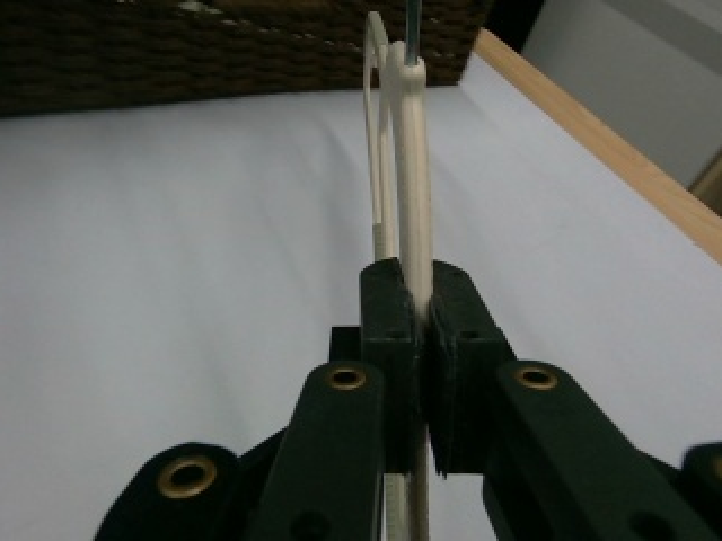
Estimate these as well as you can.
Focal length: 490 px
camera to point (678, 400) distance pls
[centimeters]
26 cm.
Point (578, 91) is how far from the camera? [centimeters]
146 cm.
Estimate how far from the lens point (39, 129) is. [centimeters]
31 cm.
